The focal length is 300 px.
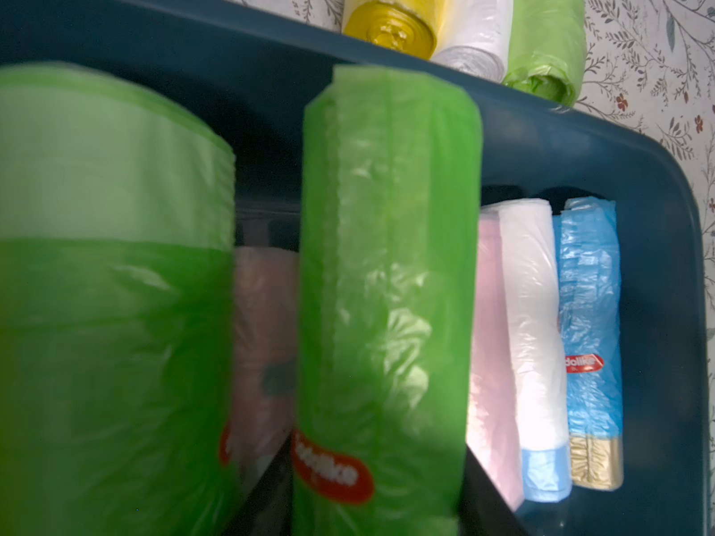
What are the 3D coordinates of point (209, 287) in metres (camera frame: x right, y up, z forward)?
(-0.034, -0.004, 0.071)

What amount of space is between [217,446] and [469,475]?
6.0cm

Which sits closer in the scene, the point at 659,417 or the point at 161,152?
the point at 161,152

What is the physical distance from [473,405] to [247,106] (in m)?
0.137

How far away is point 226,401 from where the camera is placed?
0.077 metres

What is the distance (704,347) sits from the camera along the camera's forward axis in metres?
0.149

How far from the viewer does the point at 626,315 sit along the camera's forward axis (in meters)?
0.174

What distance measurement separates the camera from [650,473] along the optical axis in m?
0.165

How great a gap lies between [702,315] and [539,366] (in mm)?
94

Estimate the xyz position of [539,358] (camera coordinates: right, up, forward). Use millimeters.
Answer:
(91, -42, 146)

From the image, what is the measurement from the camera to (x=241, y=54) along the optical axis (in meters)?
0.082

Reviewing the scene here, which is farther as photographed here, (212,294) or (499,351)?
(499,351)

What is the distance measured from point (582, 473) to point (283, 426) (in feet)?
0.576

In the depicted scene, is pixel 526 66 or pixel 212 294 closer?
pixel 212 294

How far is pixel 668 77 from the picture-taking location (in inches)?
10.62

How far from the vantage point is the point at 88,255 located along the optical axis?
5.6cm

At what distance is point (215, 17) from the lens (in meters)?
0.073
